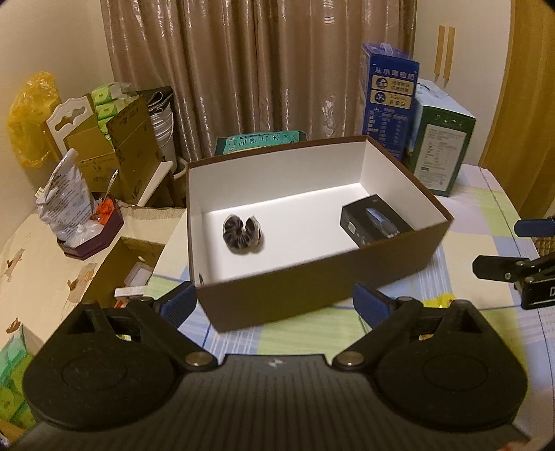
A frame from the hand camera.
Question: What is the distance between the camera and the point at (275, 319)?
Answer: 318 mm

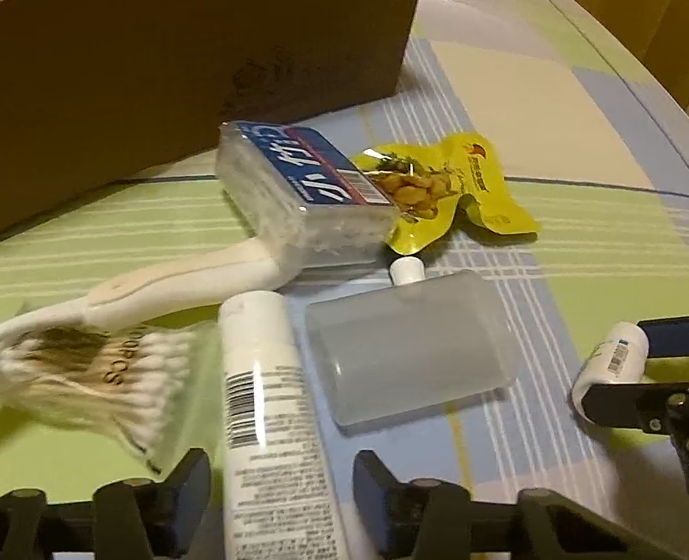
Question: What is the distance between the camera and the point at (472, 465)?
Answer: 182 mm

